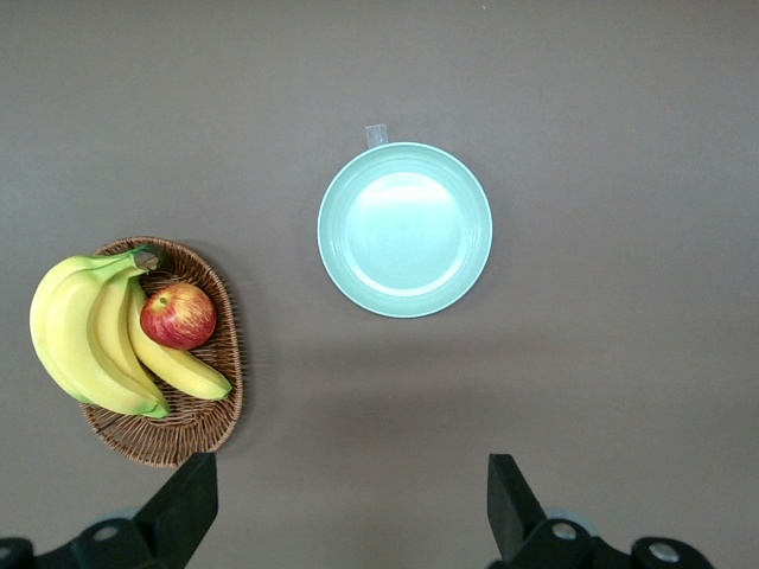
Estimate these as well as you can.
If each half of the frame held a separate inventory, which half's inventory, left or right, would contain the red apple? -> left
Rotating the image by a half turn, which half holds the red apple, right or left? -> right
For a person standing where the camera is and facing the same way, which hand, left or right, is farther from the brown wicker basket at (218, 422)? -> right
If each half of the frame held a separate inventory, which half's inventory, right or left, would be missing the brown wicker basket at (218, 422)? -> right
